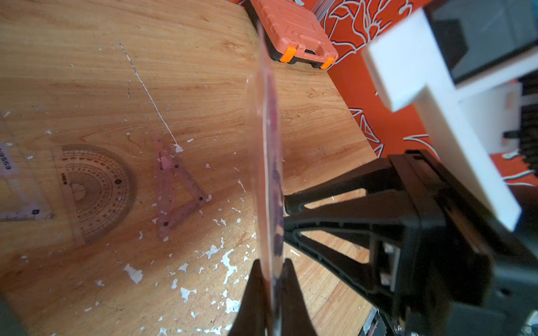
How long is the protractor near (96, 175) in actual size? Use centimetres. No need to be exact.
9 centimeters

